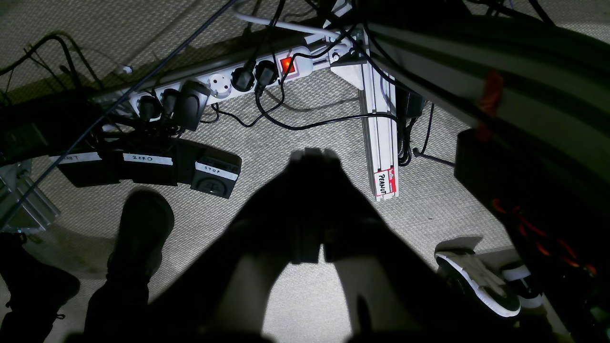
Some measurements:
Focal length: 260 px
### Along the viewing direction, how far away is the surface at (316, 66)?
Roughly 38.8 centimeters.

### Compute the depth of the surface at (306, 296) in camera coordinates.
Roughly 85.0 centimeters.

### Taking 80 centimeters as the threshold, is the white power strip at (224, 80) beyond it from the camera? (Use "absent" if it's out of view.)
No.

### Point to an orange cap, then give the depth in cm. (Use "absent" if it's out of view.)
absent

